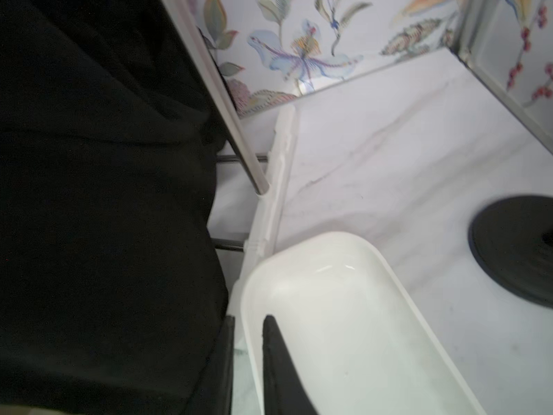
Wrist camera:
At what distance from the camera does the spot at pixel [246, 164] appear?
Approx. 11.4 inches.
How far into the scene is the spot at pixel [286, 358], counting from the camera?
Approx. 2.9 inches.
What's farther from the viewpoint: the spot at pixel [521, 299] or the spot at pixel [428, 56]?
The spot at pixel [428, 56].
How far does the spot at pixel [37, 218] lie from the point of view of this shot?
Approx. 4.7 inches.
What's the z-distance of the spot at pixel [352, 100] from the camera?
Approx. 18.6 inches.
What distance is the spot at pixel [284, 160] from the camera at?
Approx. 15.7 inches.
